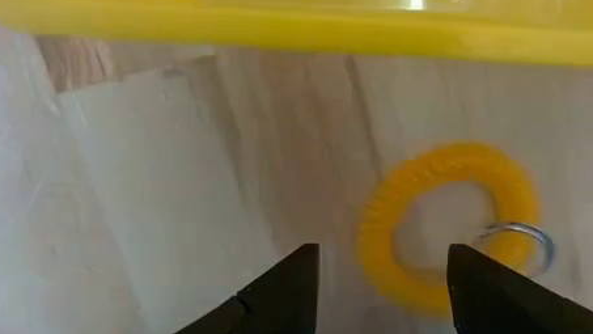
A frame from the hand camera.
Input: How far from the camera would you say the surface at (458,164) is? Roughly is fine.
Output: 12cm
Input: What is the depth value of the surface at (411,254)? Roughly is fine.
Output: 12cm
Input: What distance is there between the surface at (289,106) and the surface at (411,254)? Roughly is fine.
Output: 6cm
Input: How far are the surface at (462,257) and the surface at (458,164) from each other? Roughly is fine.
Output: 3cm
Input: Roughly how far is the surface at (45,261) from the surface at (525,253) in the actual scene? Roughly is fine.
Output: 14cm
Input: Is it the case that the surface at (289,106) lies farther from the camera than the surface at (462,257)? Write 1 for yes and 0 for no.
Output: 1
